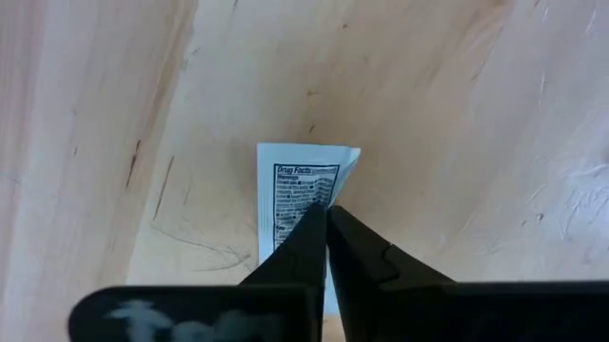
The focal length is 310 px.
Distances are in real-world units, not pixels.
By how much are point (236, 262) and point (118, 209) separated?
0.041 meters

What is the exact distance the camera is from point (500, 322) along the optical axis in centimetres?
3.7

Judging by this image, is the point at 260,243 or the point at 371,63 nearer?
the point at 371,63

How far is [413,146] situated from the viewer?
0.280ft

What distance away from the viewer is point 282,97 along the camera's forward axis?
3.27 inches

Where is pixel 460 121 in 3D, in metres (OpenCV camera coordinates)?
(0.042, -0.013, 0.082)

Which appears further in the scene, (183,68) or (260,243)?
(260,243)

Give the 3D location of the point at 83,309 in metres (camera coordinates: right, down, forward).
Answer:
(-0.025, 0.016, 0.035)

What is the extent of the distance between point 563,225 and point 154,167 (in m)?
0.122

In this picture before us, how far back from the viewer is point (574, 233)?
91 mm

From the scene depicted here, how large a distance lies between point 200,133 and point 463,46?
2.87 inches

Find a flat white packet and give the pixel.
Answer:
(297, 180)

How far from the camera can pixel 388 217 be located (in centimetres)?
9.2

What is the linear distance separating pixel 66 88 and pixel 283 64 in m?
0.061

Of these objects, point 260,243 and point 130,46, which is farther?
point 260,243

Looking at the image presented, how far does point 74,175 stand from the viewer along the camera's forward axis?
0.094 m

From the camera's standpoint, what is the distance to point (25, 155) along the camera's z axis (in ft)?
0.303

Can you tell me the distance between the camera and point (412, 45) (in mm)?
78
